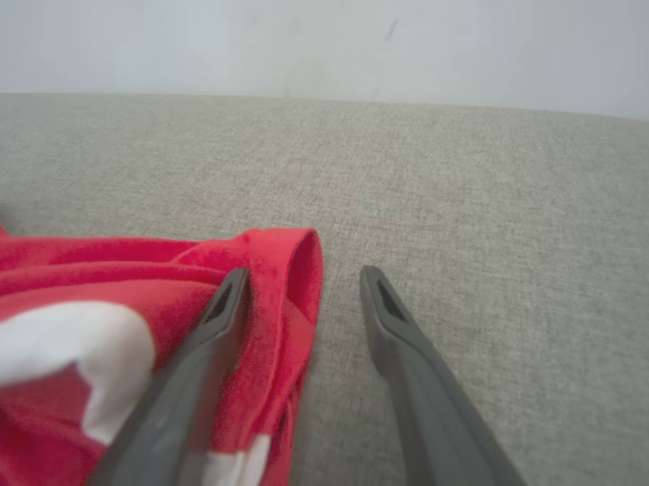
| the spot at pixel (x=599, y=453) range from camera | 0.068 metres |
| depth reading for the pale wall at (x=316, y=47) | 0.353 metres |
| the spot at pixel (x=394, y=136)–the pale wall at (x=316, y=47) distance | 0.238 metres |
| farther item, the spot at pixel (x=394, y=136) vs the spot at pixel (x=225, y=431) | the spot at pixel (x=394, y=136) |
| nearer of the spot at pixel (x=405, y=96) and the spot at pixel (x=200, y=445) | the spot at pixel (x=200, y=445) |
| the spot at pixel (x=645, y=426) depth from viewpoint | 0.071 metres |
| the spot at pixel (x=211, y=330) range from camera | 0.080 metres |
